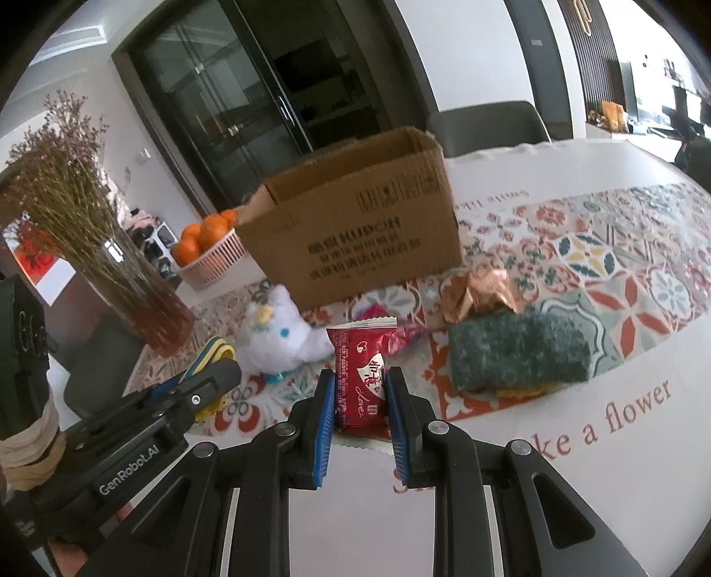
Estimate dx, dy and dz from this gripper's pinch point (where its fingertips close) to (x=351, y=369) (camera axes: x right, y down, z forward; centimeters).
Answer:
(-0.5, -0.9, -1.3)

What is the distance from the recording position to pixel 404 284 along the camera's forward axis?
0.337 m

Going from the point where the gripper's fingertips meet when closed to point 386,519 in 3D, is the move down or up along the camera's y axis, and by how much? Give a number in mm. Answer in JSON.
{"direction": "down", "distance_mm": 131}

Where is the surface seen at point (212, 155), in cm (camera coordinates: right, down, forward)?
(-93.4, -95.2, 135.9)

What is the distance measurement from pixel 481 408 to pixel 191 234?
73.8 cm

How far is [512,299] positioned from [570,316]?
7.0cm

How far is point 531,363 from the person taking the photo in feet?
0.600

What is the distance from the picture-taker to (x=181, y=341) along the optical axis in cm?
44.7

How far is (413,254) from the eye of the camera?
30.5 centimetres

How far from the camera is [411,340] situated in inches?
10.27

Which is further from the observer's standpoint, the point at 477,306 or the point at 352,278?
the point at 352,278

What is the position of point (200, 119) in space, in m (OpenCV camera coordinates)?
(-0.973, -1.140, 1.168)

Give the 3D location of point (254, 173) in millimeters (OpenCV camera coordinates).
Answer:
(-658, -829, 1480)

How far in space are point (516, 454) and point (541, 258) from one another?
0.298 m

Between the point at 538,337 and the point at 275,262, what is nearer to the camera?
the point at 538,337

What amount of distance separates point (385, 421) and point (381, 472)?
0.127 metres

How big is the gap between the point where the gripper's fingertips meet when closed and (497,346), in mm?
140

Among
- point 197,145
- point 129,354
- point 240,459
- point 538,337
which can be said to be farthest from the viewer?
point 197,145

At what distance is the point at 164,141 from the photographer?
114.3cm

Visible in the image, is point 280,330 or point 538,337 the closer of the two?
point 538,337

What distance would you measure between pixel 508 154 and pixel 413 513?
69.6cm

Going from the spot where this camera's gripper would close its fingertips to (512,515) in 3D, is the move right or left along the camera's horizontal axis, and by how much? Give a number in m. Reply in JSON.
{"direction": "right", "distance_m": 0.036}

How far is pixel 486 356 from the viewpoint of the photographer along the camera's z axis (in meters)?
0.206

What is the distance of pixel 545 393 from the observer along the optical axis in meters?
0.184

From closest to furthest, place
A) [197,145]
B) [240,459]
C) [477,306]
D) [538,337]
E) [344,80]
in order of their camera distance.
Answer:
1. [240,459]
2. [538,337]
3. [477,306]
4. [197,145]
5. [344,80]

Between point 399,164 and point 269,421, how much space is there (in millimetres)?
292

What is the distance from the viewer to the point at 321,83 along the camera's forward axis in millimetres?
2432
